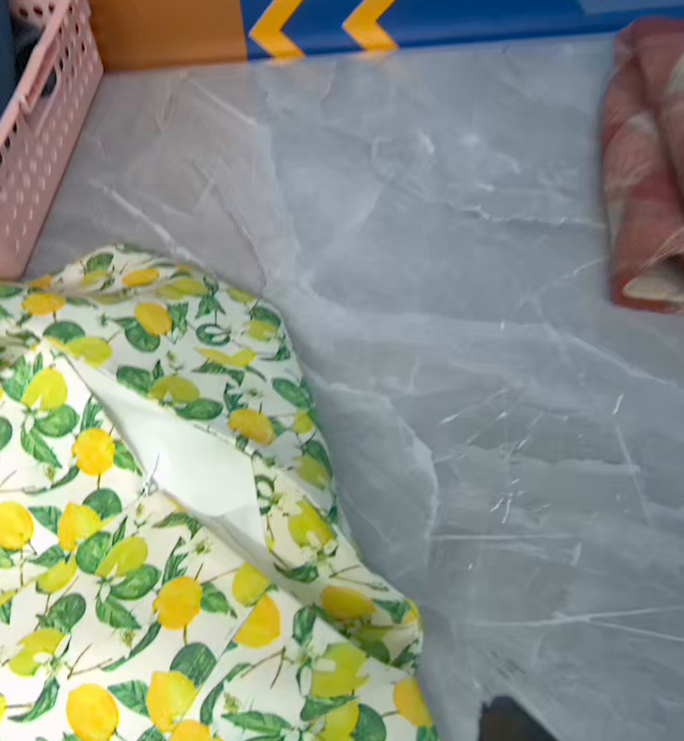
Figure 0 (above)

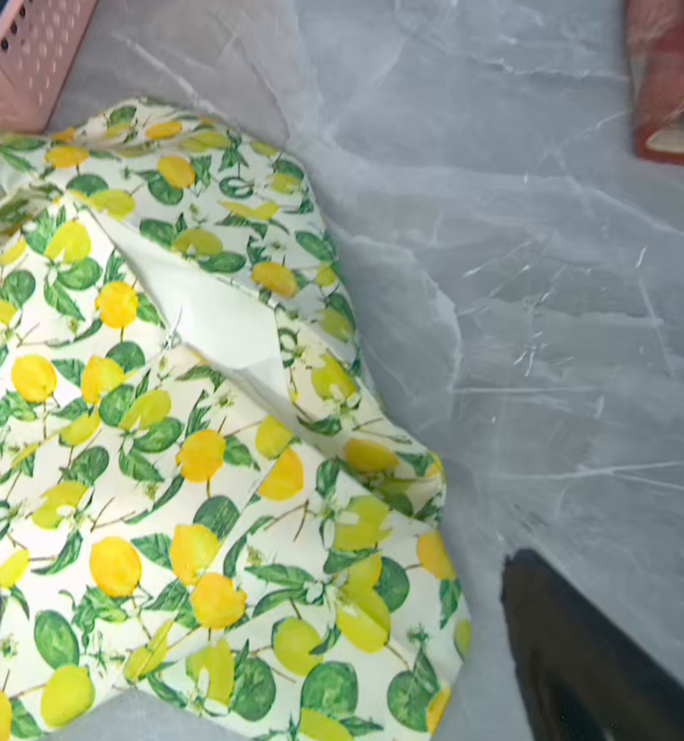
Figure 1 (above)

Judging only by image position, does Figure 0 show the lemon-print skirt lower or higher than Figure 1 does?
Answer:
lower
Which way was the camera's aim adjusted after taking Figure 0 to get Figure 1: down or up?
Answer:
down
